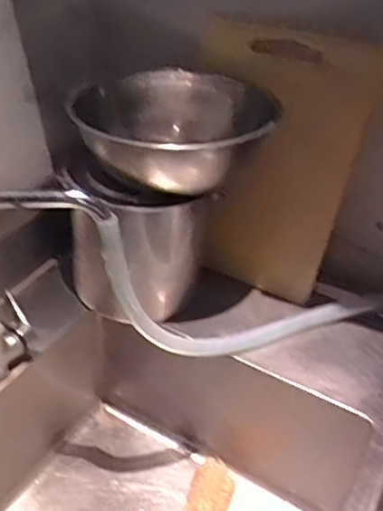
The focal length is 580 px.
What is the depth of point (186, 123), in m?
0.89
